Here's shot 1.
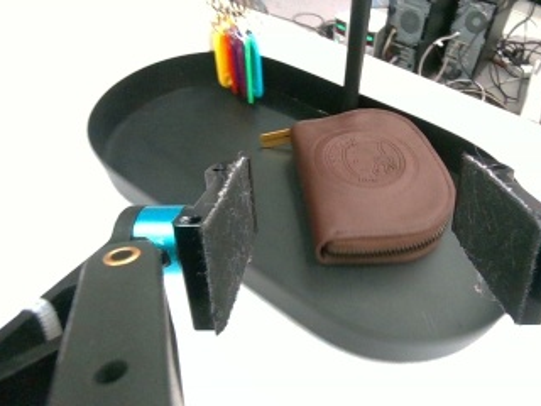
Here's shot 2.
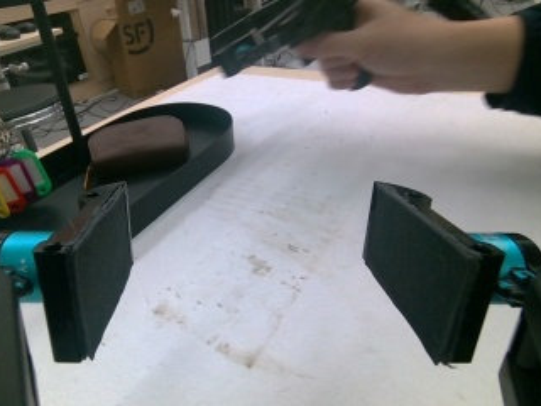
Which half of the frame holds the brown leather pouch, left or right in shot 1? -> Right
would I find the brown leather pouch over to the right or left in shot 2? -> Left
